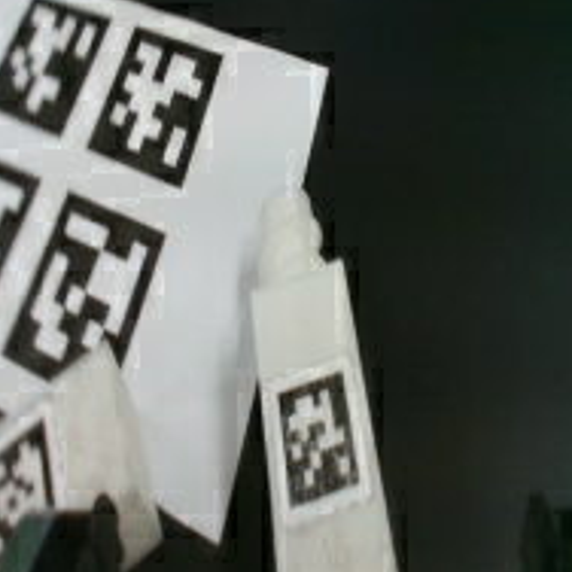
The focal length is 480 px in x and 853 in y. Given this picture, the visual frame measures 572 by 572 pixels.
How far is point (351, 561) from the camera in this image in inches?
4.88

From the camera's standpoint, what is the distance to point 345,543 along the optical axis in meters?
0.126

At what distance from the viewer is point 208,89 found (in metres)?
0.224

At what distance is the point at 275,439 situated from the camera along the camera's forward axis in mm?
136

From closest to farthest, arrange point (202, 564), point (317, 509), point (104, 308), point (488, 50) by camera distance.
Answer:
1. point (317, 509)
2. point (202, 564)
3. point (104, 308)
4. point (488, 50)

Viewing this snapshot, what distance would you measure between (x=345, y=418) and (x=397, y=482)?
0.115ft

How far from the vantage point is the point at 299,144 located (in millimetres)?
210

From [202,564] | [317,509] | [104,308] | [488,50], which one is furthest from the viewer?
[488,50]

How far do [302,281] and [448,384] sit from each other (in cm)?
6.0

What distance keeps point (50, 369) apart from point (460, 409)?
0.495 ft

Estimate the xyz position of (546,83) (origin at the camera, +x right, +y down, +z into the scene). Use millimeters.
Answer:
(114, -50, 211)

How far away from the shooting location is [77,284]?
195 mm

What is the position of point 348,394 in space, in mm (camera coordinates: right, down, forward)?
(18, 18, 139)

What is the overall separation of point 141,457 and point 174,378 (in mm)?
24

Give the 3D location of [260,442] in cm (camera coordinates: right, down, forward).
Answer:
(-0.9, 3.1, 16.8)

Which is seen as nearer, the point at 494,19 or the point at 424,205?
the point at 424,205

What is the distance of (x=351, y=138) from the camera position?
0.209 metres

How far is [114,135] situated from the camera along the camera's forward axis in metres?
0.219

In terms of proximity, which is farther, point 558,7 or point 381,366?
point 558,7

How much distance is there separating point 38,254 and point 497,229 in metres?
0.186

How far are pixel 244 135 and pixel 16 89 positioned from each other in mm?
114

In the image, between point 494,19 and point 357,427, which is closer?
point 357,427

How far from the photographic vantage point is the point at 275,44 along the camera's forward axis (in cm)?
23.1
